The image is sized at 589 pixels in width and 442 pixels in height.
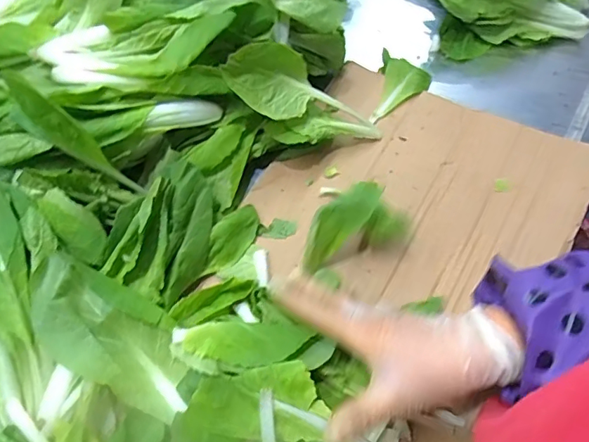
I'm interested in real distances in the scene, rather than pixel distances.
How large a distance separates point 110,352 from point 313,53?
1.138 feet

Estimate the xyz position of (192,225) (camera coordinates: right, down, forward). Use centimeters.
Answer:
(-9.0, 0.4, 44.2)

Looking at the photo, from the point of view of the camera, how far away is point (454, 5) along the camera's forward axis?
1.797 feet

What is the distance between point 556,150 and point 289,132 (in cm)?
25.9

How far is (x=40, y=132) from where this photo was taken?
398 mm

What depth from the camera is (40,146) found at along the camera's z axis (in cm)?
40.5

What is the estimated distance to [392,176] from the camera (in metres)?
0.499

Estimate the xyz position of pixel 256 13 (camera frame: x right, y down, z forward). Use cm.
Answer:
(-3.3, -18.4, 44.3)

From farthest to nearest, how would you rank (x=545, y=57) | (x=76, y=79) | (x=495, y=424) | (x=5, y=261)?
(x=545, y=57) → (x=76, y=79) → (x=5, y=261) → (x=495, y=424)

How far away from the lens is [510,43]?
0.575 m

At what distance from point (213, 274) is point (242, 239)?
0.139 feet

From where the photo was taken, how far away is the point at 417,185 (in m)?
0.493

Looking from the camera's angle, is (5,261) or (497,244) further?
(497,244)

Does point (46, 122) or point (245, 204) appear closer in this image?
point (46, 122)

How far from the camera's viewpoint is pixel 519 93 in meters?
0.548

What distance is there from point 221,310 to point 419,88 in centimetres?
31.6

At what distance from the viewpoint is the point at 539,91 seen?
1.802 feet

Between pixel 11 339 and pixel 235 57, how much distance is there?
0.285 metres

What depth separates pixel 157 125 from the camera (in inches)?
17.48

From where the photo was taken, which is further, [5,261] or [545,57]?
[545,57]

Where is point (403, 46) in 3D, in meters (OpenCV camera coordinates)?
(0.146, -0.232, 0.666)

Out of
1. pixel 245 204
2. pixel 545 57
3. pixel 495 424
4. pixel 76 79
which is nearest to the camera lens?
pixel 495 424

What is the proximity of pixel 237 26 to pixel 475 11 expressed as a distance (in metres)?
0.278
